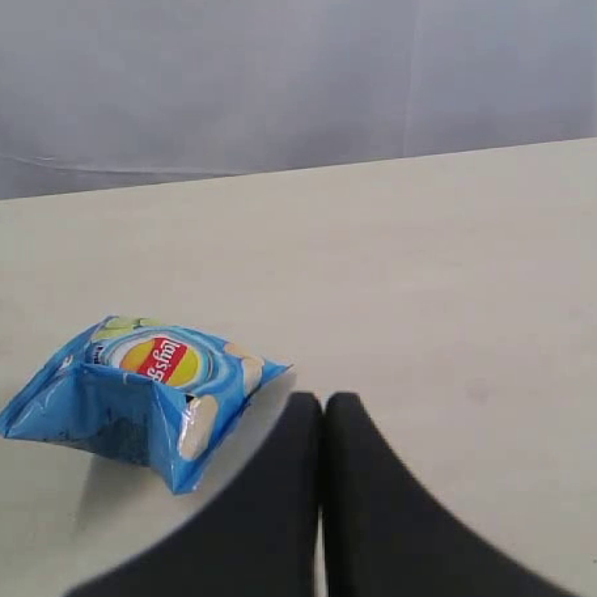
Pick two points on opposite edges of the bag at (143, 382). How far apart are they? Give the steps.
Actual size ≈ 7.5 cm
Endpoints: (119, 460), (162, 326)
Size in the image = √((162 - 119)² + (460 - 326)²) = 141 px
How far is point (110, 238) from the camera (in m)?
0.589
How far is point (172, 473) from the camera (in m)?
0.287
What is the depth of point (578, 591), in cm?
27.0
